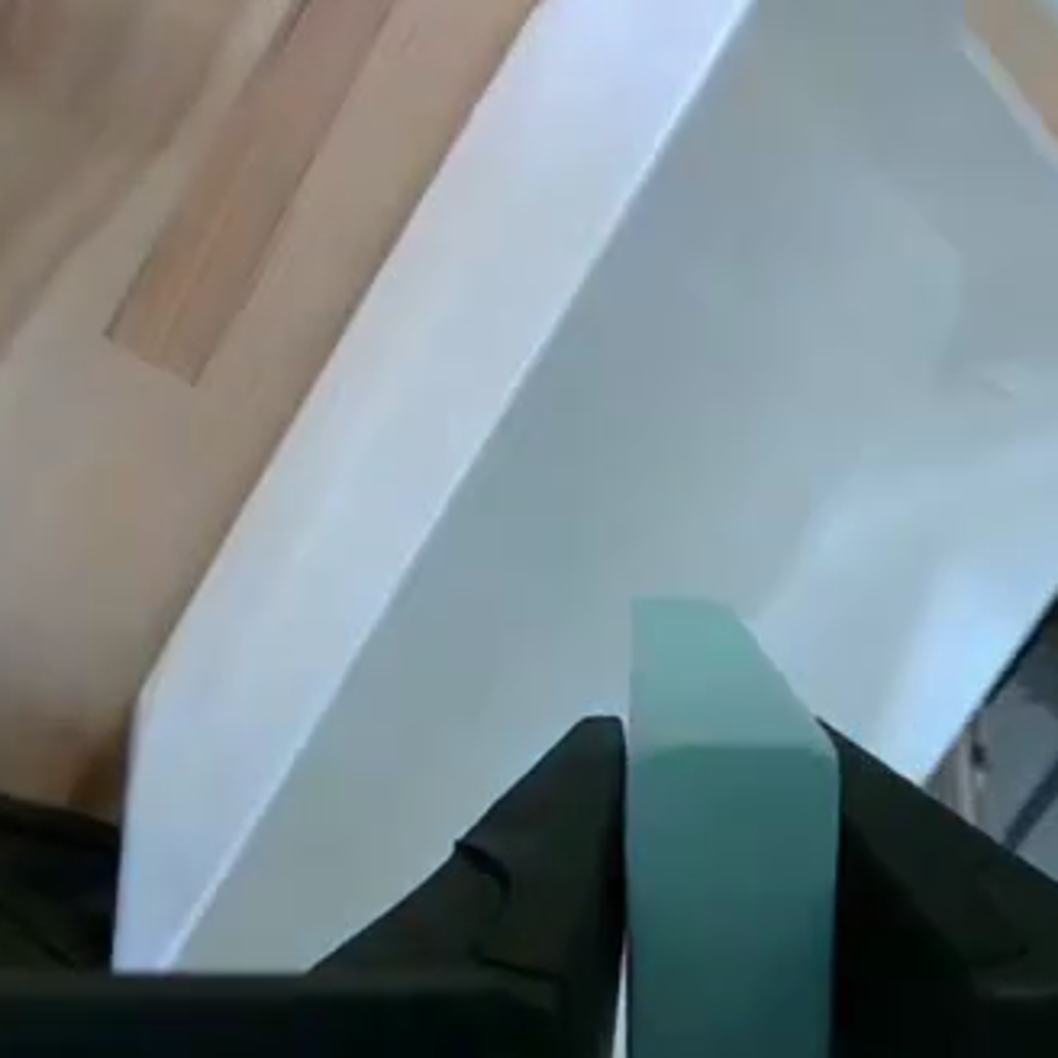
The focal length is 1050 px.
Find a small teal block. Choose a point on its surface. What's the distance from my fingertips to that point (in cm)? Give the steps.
Where the fingertips would meet: pixel (707, 773), depth ≈ 11.0 cm
Small teal block: pixel (727, 746), depth ≈ 7.6 cm
Ahead = object depth - fingertip depth = 7.6 - 11.0 = -3.4 cm
Right of the fingertips ≈ -0.2 cm
Down from the fingertips ≈ -0.8 cm
Straight-line distance = √(ahead² + right² + down²) = √((-3.4)² + (-0.2)² + (-0.8)²) = 3.5 cm
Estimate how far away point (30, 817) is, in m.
0.188
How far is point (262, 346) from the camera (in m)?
0.178
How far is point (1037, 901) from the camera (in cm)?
6.9
